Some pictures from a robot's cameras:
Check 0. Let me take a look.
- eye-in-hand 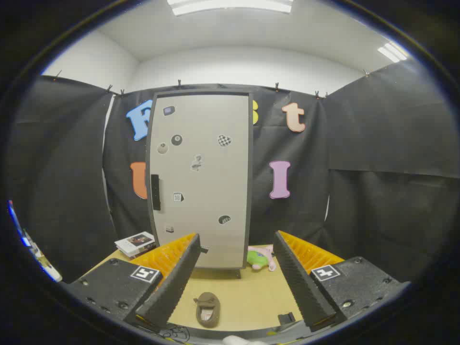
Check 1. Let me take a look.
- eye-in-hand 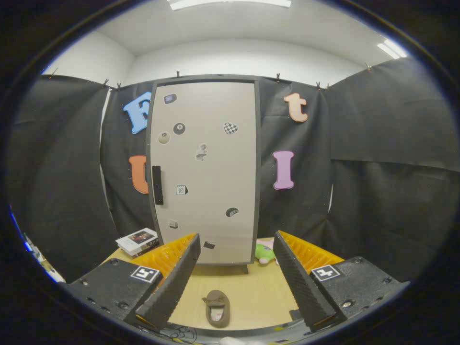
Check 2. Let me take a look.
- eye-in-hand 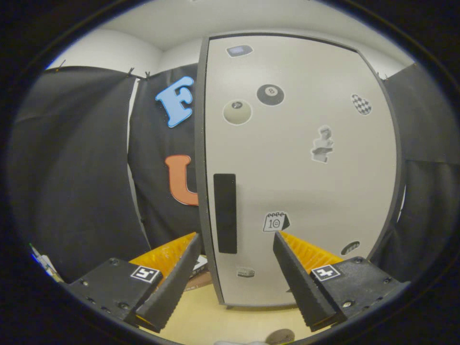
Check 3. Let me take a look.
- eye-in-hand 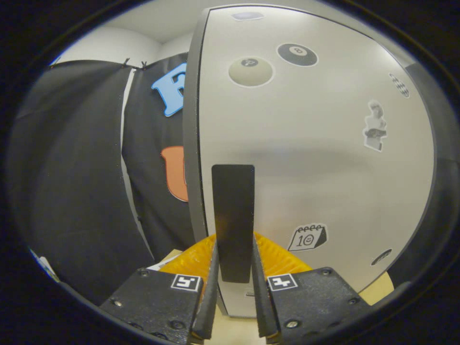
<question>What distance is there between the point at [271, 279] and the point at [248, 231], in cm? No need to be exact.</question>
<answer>6 centimetres.</answer>
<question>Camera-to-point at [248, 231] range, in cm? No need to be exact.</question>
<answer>12 centimetres.</answer>
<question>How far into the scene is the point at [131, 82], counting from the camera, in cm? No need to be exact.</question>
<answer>74 centimetres.</answer>
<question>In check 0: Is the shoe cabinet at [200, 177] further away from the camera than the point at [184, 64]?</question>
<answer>No.</answer>
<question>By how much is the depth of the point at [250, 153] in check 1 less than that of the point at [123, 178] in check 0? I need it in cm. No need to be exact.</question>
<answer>56 centimetres.</answer>
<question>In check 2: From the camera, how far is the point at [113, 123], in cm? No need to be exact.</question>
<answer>74 centimetres.</answer>
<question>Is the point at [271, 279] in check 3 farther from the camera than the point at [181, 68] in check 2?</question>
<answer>No.</answer>
